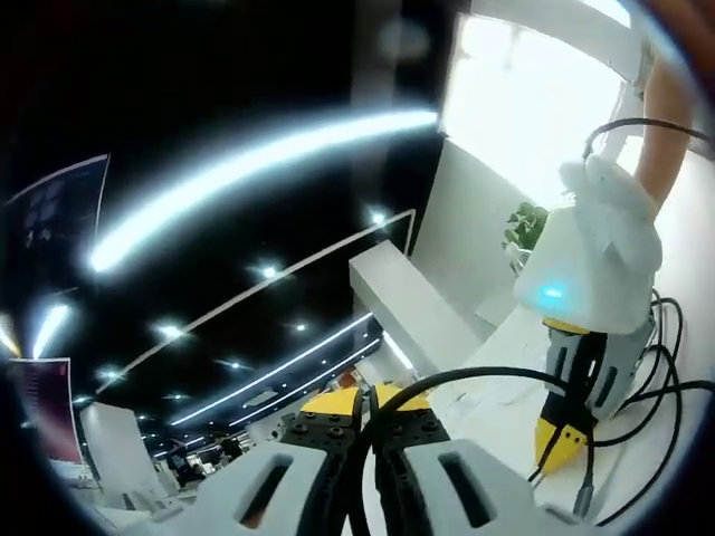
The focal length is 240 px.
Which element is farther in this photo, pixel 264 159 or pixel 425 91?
pixel 425 91

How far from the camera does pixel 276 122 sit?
1680 millimetres

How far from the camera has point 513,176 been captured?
2009 millimetres

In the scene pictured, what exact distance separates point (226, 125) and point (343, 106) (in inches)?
44.01

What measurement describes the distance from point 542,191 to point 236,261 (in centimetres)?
340.1

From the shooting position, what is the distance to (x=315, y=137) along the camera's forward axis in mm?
1867

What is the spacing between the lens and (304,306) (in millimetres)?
3713

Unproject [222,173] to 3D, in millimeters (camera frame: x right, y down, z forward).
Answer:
(-1199, -834, 1616)

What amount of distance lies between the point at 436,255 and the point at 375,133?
2.289m

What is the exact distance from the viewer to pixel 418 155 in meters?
2.821

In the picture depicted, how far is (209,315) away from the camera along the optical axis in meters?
2.360

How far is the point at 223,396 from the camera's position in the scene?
3.859m

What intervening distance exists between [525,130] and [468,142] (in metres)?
0.788

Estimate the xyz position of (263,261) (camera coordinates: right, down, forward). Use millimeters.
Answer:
(-1235, -125, 2697)

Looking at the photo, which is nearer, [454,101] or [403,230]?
[454,101]

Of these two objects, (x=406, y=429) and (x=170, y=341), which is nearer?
(x=406, y=429)

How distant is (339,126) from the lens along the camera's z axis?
75.08 inches
